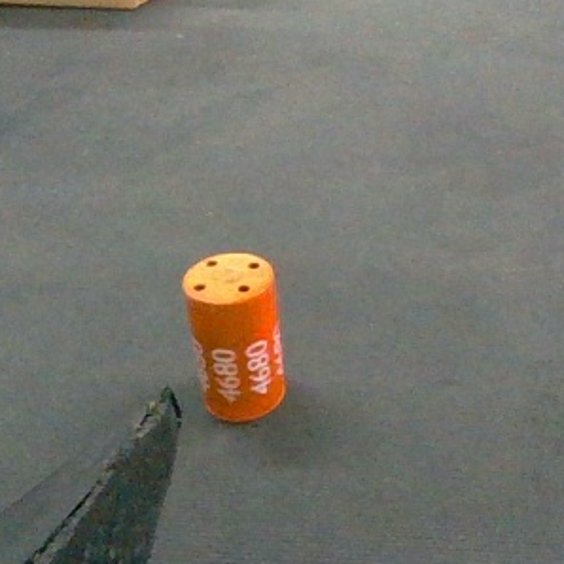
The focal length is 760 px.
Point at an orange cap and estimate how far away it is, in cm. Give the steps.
Position in the image: (235, 337)
Edges: (223, 255), (255, 418)
Span in pixels = √((255 − 223)² + (418 − 255)²) = 166 px
True span ≈ 8.9 cm
Distance = focal length × true span / span in pixels = 760 × 8.9 / 166 = 40.7 cm
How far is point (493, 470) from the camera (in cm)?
38.3
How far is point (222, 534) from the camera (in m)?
0.348
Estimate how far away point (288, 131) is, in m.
0.769
